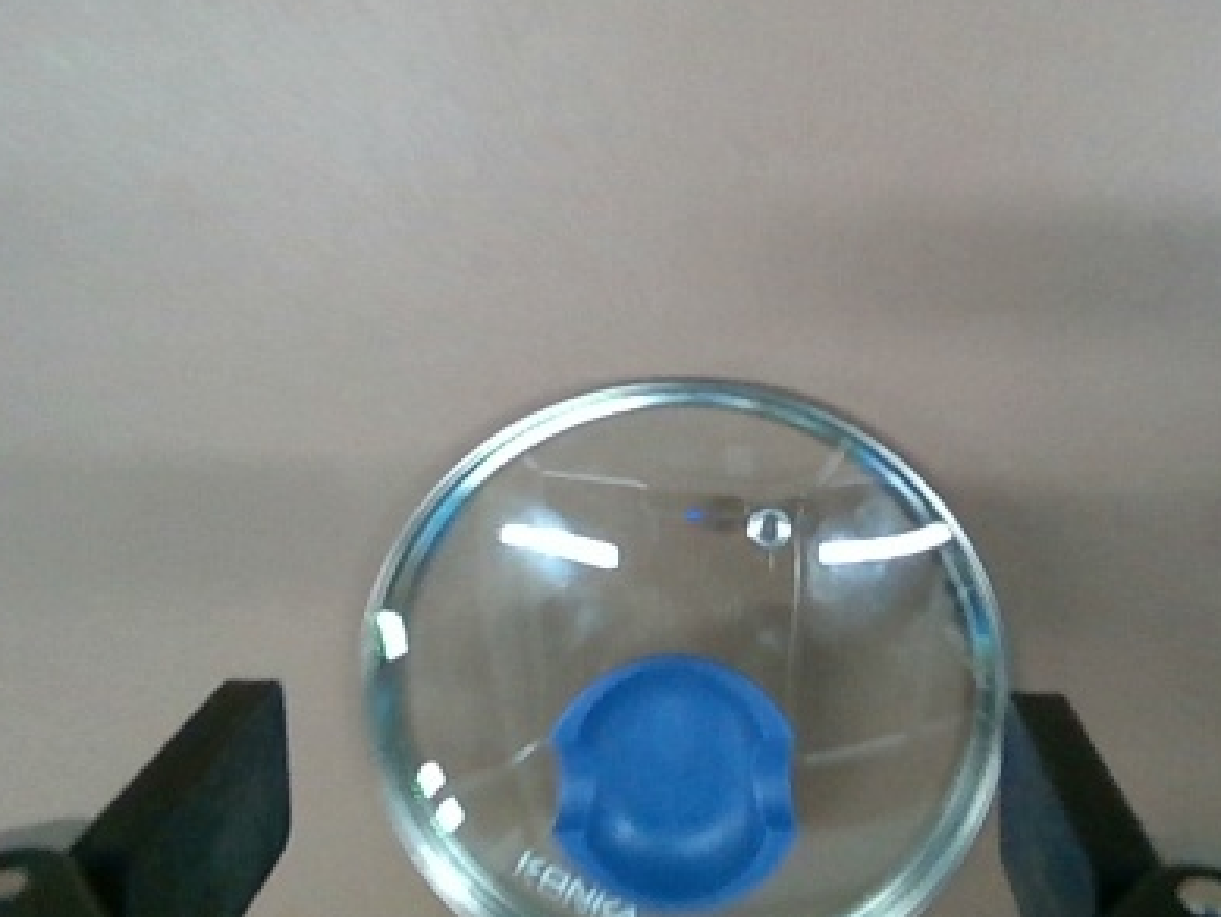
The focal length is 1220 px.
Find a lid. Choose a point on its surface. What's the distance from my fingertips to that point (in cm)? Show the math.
Where the fingertips would meet: pixel (646, 759), depth ≈ 16.4 cm
Lid: pixel (688, 664), depth ≈ 28.3 cm
Forward = object depth - fingertip depth = 28.3 - 16.4 = 11.9 cm
Right of the fingertips ≈ 0.3 cm
Down from the fingertips ≈ 2.3 cm
Total distance = sqrt(forward^2 + right^2 + down^2) = sqrt(11.9^2 + 0.3^2 + 2.3^2) = 12.1 cm
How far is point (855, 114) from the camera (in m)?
0.318
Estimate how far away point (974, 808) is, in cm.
33.2
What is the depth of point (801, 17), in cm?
31.5
